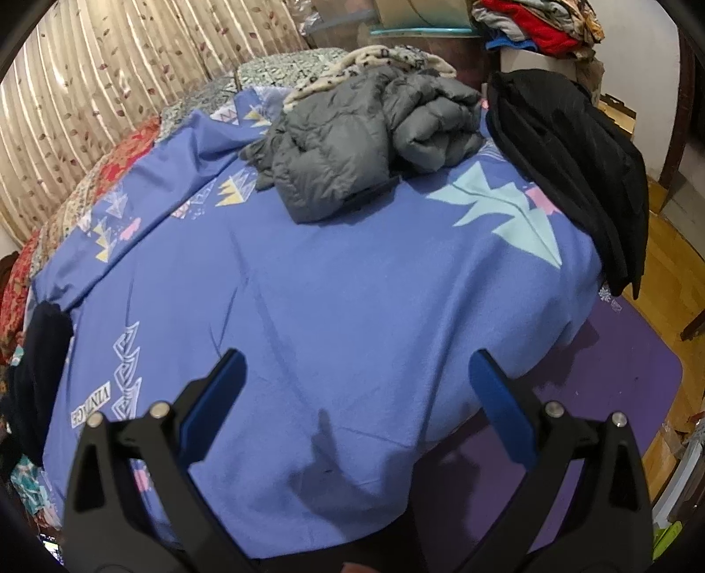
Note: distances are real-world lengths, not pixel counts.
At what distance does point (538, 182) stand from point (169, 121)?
0.911 meters

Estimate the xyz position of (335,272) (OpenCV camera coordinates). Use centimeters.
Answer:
(-1.9, -0.7, 24.9)

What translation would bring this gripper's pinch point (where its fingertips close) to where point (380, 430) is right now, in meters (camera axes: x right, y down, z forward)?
(0.015, 0.063, 0.031)

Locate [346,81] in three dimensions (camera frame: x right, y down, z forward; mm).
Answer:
(-14, -267, 295)

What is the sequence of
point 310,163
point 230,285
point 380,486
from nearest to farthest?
point 380,486
point 310,163
point 230,285

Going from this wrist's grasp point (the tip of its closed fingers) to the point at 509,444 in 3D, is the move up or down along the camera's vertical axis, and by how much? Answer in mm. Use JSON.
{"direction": "down", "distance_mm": 18}

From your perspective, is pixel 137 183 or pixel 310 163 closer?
pixel 310 163

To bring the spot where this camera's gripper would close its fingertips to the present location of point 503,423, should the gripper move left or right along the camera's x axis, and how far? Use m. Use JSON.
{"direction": "right", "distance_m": 0.050}

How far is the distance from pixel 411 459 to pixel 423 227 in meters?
0.195

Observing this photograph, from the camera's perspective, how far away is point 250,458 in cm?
17.0

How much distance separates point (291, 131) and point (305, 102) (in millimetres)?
60

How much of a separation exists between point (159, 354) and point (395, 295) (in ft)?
0.976

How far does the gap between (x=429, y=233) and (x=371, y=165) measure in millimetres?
86

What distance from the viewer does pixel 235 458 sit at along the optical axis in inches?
6.79

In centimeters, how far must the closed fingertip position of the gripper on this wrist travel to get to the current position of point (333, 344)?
8.1

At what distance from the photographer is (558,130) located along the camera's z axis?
200 millimetres

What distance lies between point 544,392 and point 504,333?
617 mm

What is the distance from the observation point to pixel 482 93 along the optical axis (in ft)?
1.684

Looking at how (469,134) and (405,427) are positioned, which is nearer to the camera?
(405,427)

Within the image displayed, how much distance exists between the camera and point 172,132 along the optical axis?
508 mm

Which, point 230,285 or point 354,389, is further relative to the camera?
point 230,285

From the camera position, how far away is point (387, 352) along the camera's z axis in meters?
0.188

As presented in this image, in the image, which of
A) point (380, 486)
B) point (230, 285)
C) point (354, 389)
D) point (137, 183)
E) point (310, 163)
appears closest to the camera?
point (380, 486)

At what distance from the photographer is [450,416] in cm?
15.3

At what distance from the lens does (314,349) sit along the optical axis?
0.210 meters

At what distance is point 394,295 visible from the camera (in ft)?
0.697

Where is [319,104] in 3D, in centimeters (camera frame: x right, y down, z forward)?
(-4.8, -22.9, 30.1)
